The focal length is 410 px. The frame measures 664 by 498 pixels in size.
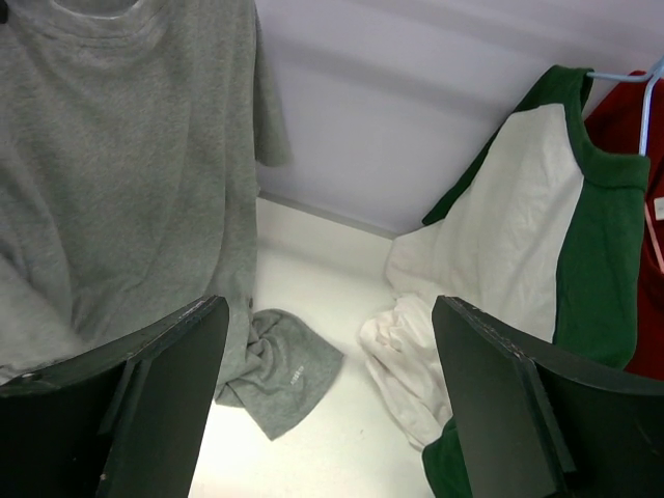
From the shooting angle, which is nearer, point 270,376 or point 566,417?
point 566,417

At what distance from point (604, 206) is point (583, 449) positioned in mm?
310

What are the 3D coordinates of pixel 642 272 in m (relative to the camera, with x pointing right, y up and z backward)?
(0.278, -0.022, -0.358)

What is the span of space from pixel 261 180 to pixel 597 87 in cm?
54.0

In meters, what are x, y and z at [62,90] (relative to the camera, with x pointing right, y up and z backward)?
(-0.229, 0.135, -0.348)

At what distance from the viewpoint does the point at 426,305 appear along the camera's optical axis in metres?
0.610

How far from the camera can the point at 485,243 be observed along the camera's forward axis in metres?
0.567

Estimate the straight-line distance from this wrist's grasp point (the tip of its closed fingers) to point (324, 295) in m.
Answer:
0.497

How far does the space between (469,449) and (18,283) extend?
0.462 metres

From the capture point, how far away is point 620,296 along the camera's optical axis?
0.883 feet

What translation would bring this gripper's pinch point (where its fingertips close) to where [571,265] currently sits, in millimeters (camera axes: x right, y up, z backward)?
(198, 6, -182)

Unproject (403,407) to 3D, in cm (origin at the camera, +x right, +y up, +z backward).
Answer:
(9.7, -20.8, -53.1)

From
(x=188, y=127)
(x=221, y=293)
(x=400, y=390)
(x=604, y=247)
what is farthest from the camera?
(x=221, y=293)

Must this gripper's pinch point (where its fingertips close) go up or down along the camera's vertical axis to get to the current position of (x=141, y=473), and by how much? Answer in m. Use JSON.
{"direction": "down", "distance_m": 0.027}

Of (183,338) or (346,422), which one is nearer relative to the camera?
(183,338)

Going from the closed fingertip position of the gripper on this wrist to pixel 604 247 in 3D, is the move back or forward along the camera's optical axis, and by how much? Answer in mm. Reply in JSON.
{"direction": "forward", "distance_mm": 149}

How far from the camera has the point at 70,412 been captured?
0.206 ft

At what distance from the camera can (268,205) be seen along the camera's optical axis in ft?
2.453

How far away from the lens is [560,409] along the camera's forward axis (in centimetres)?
6.6

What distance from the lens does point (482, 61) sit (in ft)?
1.740

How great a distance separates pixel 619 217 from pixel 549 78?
27.0 centimetres

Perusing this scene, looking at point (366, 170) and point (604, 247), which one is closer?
point (604, 247)

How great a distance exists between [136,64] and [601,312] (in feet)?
1.444

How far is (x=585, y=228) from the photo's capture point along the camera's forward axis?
1.069 feet

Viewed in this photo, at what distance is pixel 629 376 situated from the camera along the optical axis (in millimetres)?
74

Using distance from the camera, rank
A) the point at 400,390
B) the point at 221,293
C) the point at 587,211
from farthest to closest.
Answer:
the point at 221,293 > the point at 400,390 > the point at 587,211

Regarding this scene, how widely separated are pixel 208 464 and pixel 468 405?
44.6 centimetres
